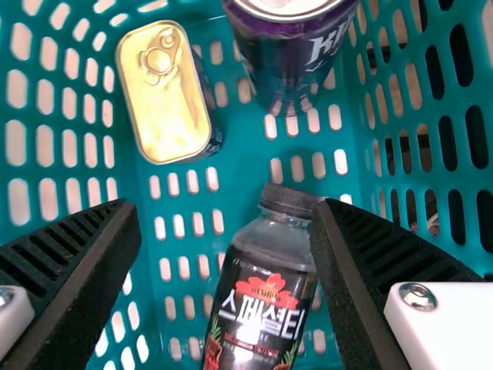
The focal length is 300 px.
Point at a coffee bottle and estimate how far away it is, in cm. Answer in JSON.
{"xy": [258, 309], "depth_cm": 18.7}
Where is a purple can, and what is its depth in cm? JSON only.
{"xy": [289, 58], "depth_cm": 12.7}
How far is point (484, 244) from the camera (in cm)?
12.2
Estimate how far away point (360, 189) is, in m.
0.245
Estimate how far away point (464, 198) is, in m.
0.128
